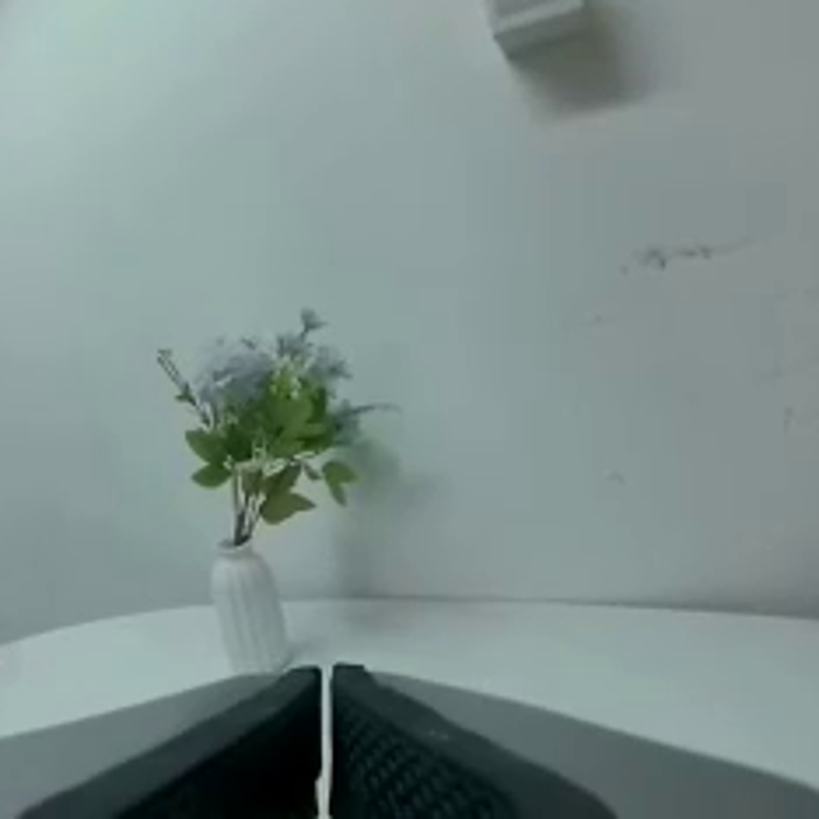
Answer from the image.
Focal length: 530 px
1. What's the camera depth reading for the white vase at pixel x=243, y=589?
44.0 centimeters
